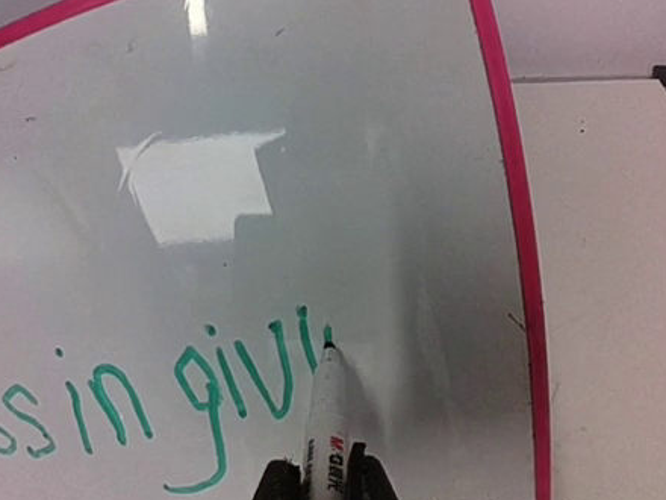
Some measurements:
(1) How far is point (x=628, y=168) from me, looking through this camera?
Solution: 0.368 meters.
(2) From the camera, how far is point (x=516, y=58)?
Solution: 0.483 meters.
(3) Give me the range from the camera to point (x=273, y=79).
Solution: 0.130 meters.
